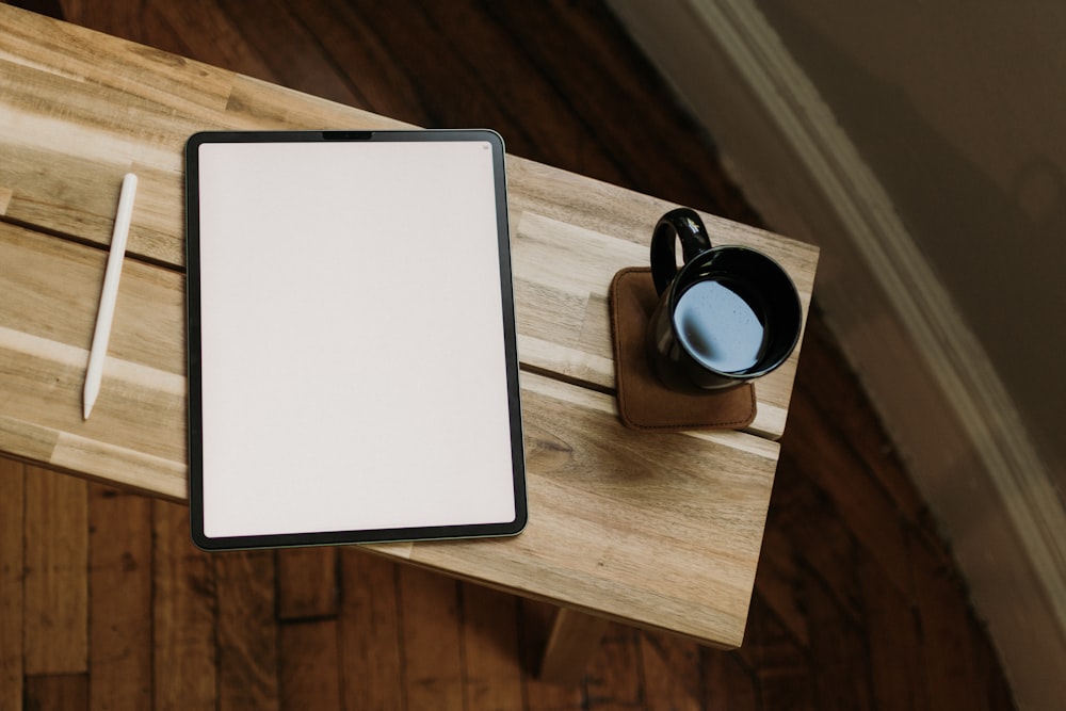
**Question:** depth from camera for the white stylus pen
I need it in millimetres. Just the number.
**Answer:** 856

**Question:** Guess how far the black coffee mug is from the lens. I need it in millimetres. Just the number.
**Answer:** 834

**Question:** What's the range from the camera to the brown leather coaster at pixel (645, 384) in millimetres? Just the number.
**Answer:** 875

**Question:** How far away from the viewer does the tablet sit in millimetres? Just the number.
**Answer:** 857

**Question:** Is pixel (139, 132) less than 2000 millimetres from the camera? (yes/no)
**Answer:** Yes

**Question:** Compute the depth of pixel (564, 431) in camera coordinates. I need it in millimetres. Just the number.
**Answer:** 871

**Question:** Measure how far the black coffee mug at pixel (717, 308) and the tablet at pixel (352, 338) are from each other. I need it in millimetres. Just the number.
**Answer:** 243

